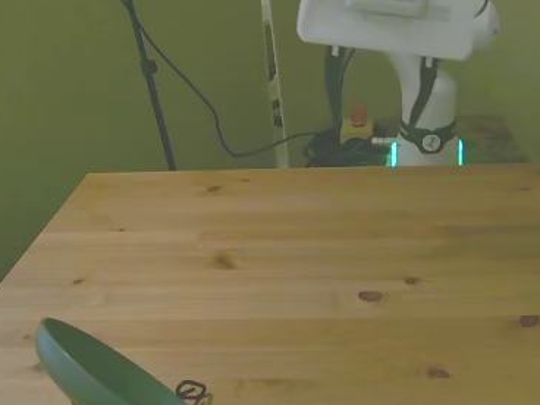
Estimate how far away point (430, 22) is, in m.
0.612
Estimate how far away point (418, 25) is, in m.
0.614
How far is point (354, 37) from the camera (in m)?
0.628
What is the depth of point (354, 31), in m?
0.626
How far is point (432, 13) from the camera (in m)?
0.611
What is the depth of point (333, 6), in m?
0.621
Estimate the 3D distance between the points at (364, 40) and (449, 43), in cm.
9.2
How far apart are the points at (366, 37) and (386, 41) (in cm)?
2.3
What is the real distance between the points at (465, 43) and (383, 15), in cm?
9.4
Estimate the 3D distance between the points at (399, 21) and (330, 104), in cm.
12.1
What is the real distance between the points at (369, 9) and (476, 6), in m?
0.115
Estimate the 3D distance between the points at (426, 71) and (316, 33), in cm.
12.9
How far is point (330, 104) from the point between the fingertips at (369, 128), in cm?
5.3
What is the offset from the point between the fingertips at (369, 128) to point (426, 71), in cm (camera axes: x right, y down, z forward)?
6.2, -5.8, -4.0
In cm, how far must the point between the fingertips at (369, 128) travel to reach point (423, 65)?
9.6
